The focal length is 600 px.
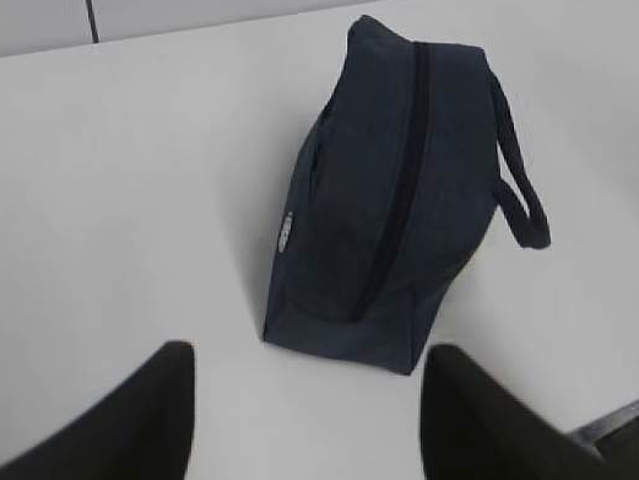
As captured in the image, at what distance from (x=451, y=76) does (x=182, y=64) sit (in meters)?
0.354

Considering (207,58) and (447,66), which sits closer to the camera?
(447,66)

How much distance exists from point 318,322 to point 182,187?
0.216 metres

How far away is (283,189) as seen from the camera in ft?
1.832

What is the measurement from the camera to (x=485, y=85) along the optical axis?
40.5 cm

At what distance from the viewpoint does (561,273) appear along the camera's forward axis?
531mm

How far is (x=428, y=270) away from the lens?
36.4cm

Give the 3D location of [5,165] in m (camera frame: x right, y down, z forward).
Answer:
(-0.289, -0.069, 0.547)

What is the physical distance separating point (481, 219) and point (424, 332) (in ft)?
0.347

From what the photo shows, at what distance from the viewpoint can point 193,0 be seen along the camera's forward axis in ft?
2.204

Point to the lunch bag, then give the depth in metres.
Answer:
(396, 208), 0.347 metres

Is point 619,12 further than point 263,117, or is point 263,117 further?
point 619,12

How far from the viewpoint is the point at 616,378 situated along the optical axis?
479mm

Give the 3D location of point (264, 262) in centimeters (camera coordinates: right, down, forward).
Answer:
(-4.7, 1.9, 50.9)

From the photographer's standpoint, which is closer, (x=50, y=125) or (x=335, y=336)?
(x=335, y=336)

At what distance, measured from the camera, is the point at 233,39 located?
68.3cm

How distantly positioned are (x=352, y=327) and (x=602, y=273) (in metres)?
0.256

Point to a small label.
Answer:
(287,232)

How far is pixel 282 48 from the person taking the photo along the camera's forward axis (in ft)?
2.235
